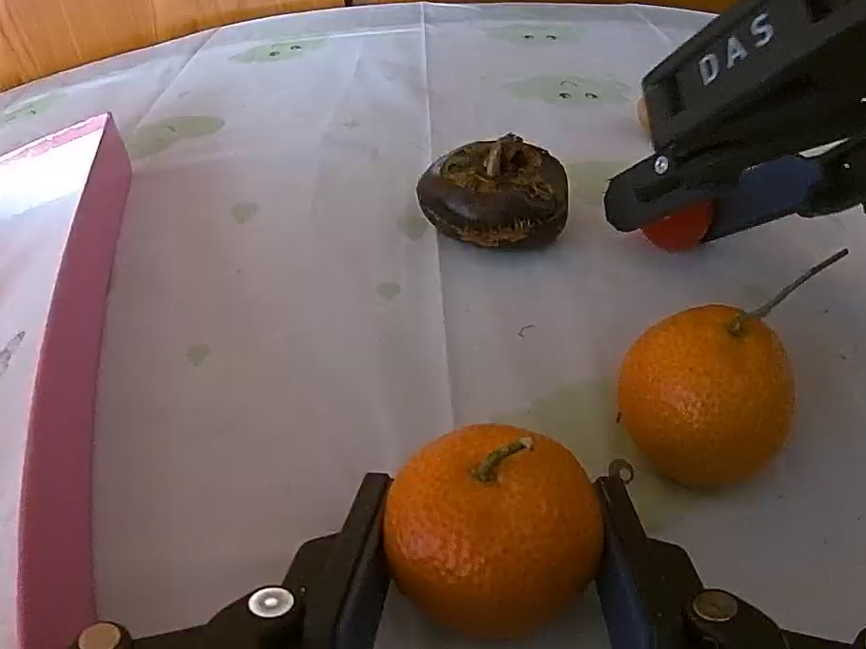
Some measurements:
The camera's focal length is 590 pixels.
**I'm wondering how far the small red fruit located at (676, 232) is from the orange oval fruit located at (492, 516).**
It comes to 0.128 m.

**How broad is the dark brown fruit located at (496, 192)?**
roughly 0.049 m

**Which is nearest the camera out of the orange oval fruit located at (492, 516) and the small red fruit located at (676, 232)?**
Closer: the orange oval fruit

